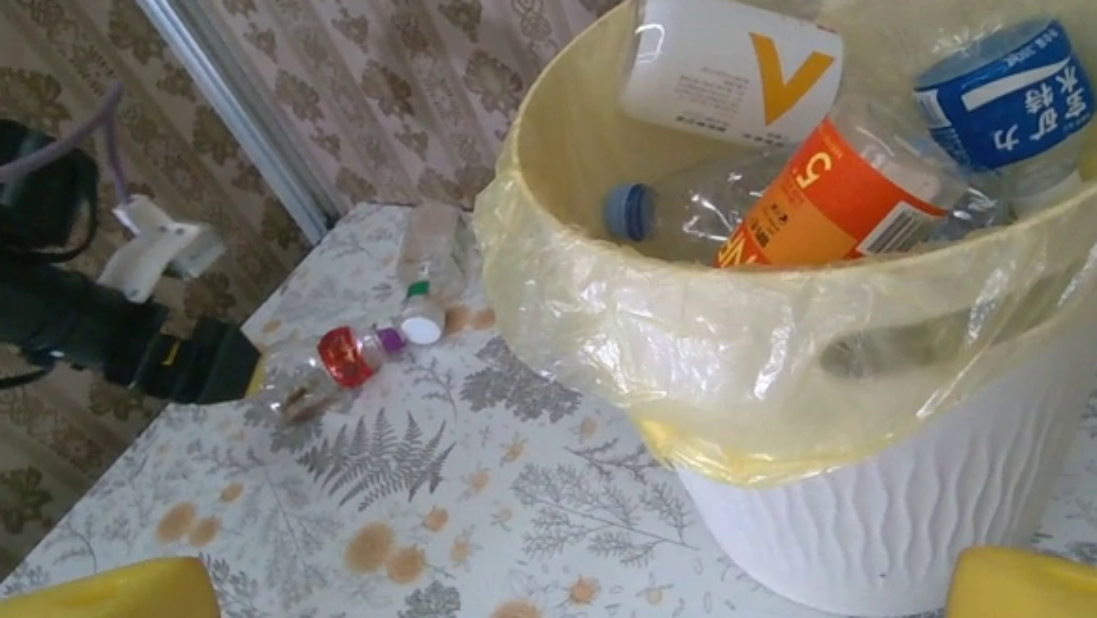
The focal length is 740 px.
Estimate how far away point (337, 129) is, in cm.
86.4
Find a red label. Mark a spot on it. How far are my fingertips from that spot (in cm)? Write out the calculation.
Where the fingertips would meet: at (583, 588), depth: about 9.3 cm
Red label: at (338, 354), depth: about 67.7 cm
Forward = object depth - fingertip depth = 67.7 - 9.3 = 58.4 cm
Right of the fingertips: about -21.7 cm
Down from the fingertips: about 0.7 cm
Total distance = sqrt(forward^2 + right^2 + down^2) = sqrt(58.4^2 + (-21.7)^2 + 0.7^2) = 62.3 cm
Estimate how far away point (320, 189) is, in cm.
96.2
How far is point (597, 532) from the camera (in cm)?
51.7
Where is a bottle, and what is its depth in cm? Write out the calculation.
Position in the image: (301, 378)
Opposite edges: (319, 341), (342, 403)
Span in the image = sqrt((342 - 319)^2 + (403 - 341)^2) = 66 px
Real span: about 6.5 cm
Depth = focal length * real span / span in the image = 740 * 6.5 / 66 = 72.9 cm
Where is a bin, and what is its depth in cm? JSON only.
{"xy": [863, 420], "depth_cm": 25.6}
